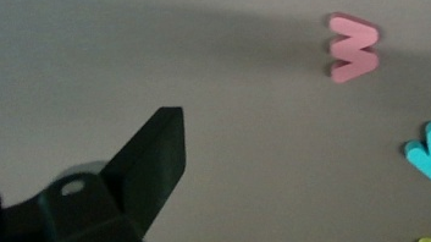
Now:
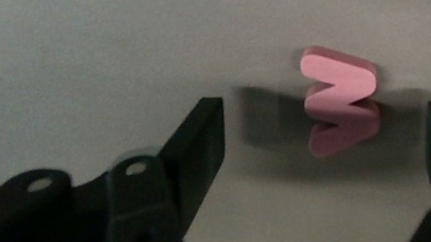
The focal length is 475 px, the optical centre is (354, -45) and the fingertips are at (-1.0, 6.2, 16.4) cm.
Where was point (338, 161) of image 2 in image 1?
[351, 84]
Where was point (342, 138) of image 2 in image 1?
[354, 70]
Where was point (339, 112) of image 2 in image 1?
[353, 55]
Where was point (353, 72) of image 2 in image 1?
[363, 29]
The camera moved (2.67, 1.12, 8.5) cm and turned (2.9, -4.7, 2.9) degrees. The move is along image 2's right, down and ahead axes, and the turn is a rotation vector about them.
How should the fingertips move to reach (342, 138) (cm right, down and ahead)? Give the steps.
Match in image 1: (354, 70)
Lens distortion: small
With the camera's turn undone = (354, 70) rotated by (-2.9, 4.7, -2.9) degrees = (400, 95)
Disparity in x = 400 − 342 = 58 px
Pixels from centre = 400 − 354 = 46 px
Depth = (focal length × move right − pixels from centre × move ahead) / disparity = (475 × 2.67 − 46 × 8.5) / 58 = (1268.25 − 391) / 58 = 877.25 / 58 = 15.1 cm
Right of the camera = (x − centre x) × depth / focal length = (342 − 354) × 15.1 / 475 = -0.4 cm
Down from the camera = (y − centre y) × depth / focal length = (138 − (-45)) × 15.1 / 475 = 5.8 cm
From the fingertips = (right, down, depth) − fingertips = (-0.4, 5.8, 15.1) − (-1.0, 6.2, 16.4) = (0.6, -0.4, -1.3) cm
Would closing now pinch that exact spot? yes
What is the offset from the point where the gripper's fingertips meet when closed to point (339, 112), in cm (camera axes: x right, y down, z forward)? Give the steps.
Match in image 1: (353, 55)
Lens distortion: small
With the camera's turn undone = (353, 55) rotated by (-2.9, 4.7, -2.9) degrees = (398, 80)
Disparity in x = 398 − 339 = 59 px
Pixels from centre = 398 − 354 = 44 px
Depth = (focal length × move right − pixels from centre × move ahead) / disparity = (475 × 2.67 − 44 × 8.5) / 59 = (1268.25 − 374) / 59 = 894.25 / 59 = 15.2 cm
Right of the camera = (x − centre x) × depth / focal length = (339 − 354) × 15.2 / 475 = -0.5 cm
Down from the camera = (y − centre y) × depth / focal length = (112 − (-45)) × 15.2 / 475 = 5.0 cm
From the fingertips = (right, down, depth) − fingertips = (-0.5, 5.0, 15.2) − (-1.0, 6.2, 16.4) = (0.5, -1.2, -1.2) cm
Would closing now pinch that exact spot? maybe
